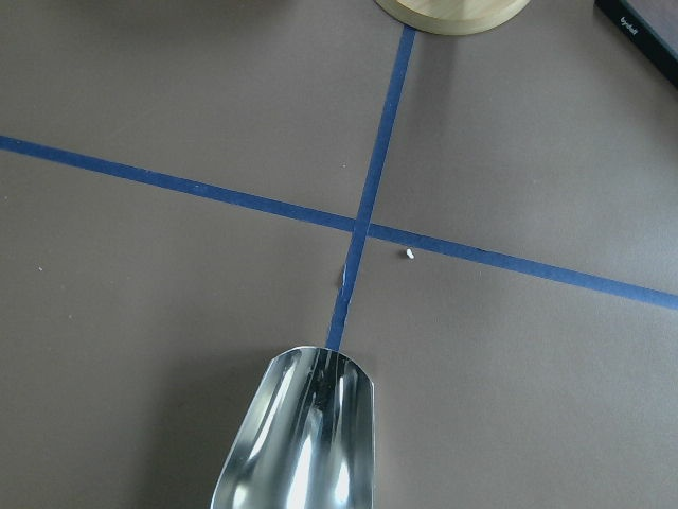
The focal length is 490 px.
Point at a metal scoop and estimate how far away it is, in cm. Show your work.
Position in the image: (302, 451)
Endpoints: (241, 427), (373, 427)
Size in pixels = 373 - 241 = 132 px
Real size ≈ 8.7 cm
Depth = focal length * real size / size in pixels = 490 * 8.7 / 132 = 32.3 cm
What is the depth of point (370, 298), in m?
0.346
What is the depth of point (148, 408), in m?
0.336
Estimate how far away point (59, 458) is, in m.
0.332
